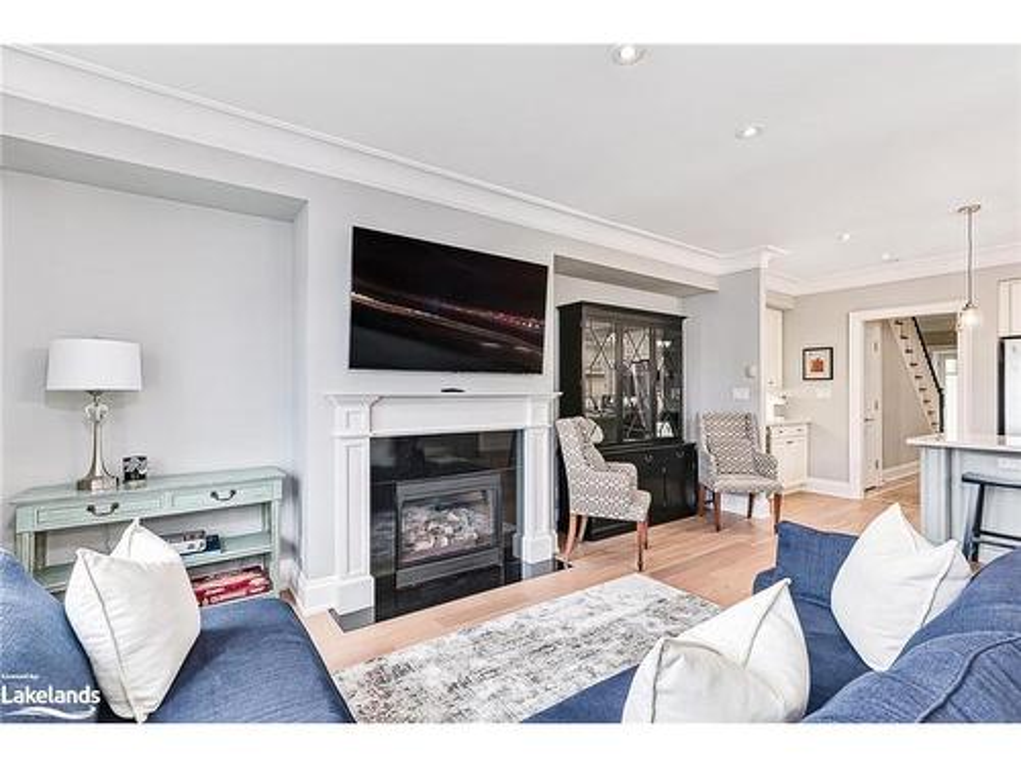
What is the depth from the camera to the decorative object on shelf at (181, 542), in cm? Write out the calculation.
Edges: (163, 539), (206, 532)
Physical size across the line of sight ~ 22.4 cm
Apparent size = sqrt((206 - 163)**2 + (539 - 532)**2) = 44 px
Focal length ~ 490 px
Distance from the camera = focal length * physical size / apparent size = 490 * 22.4 / 44 = 249.5 cm
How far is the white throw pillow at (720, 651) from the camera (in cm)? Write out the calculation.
Edges: (628, 689), (810, 688)
Physical size across the line of sight ~ 28.2 cm
Apparent size = sqrt((810 - 628)**2 + (689 - 688)**2) = 182 px
Distance from the camera = focal length * physical size / apparent size = 490 * 28.2 / 182 = 75.9 cm
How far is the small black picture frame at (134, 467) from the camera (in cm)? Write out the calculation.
Edges: (135, 454), (135, 484)
Physical size across the line of sight ~ 15.2 cm
Apparent size = 484 - 454 = 30 px
Distance from the camera = focal length * physical size / apparent size = 490 * 15.2 / 30 = 248.3 cm
